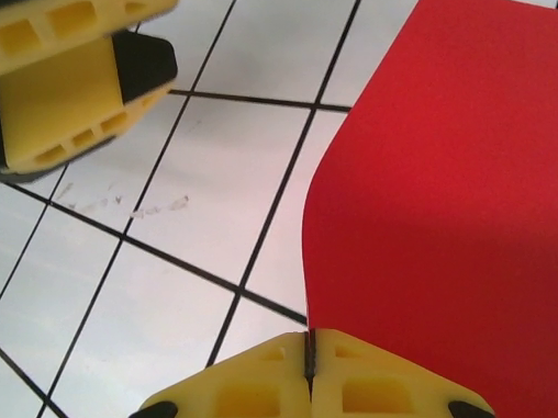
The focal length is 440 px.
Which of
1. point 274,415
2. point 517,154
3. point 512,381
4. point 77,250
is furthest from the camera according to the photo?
point 77,250

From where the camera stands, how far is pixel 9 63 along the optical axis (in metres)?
0.091

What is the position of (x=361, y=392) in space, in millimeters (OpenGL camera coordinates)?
(13, -30, -70)

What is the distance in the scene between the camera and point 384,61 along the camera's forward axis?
198mm

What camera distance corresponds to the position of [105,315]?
0.833 ft

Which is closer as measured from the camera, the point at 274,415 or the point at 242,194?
the point at 274,415

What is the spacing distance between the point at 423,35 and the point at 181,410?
19.2cm

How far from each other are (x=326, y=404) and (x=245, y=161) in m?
0.183

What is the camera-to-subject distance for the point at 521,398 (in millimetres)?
132

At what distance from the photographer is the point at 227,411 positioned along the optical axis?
7.2 centimetres

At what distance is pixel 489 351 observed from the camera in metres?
0.141

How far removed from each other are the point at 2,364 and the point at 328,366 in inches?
11.65

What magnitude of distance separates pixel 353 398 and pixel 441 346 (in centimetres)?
9.3

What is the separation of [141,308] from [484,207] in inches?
7.14

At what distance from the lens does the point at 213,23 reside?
0.296 meters

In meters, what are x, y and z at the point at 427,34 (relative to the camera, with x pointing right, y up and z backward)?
(0.070, 0.082, -0.197)

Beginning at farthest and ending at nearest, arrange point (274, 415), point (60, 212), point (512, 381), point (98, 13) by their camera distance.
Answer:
point (60, 212), point (512, 381), point (98, 13), point (274, 415)

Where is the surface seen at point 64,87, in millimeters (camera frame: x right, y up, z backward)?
(-69, 39, -142)

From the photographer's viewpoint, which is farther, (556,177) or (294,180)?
(294,180)

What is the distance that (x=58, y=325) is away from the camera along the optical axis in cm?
27.4

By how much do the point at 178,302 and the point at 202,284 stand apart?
0.056 ft

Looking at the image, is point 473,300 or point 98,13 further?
point 473,300

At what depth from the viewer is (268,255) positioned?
0.680 feet
